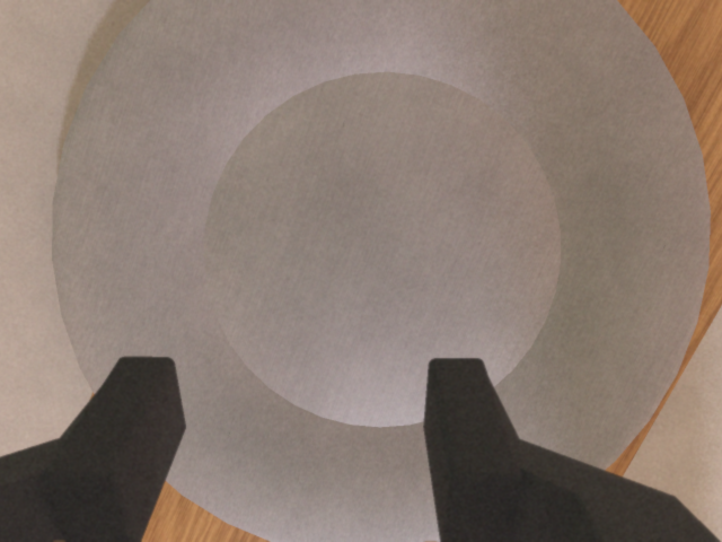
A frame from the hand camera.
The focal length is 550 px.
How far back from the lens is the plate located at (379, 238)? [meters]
About 0.229 m.
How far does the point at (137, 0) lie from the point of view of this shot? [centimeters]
About 21.7 cm.
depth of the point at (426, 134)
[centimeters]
About 22.2 cm.
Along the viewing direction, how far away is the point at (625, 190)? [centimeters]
About 21.9 cm.
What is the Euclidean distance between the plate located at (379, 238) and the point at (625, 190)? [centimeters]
About 10.0 cm.
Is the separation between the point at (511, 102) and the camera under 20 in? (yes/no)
Yes.
